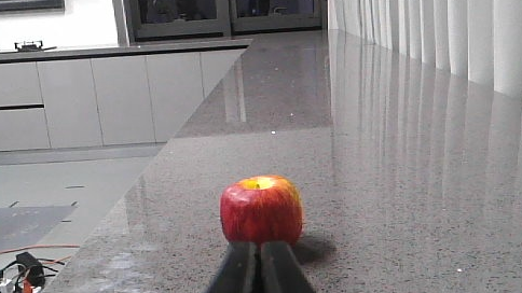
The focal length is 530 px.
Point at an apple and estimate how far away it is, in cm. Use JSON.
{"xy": [262, 210], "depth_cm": 42.5}
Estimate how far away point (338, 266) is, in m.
0.430
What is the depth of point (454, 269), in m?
0.412
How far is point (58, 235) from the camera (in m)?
2.738
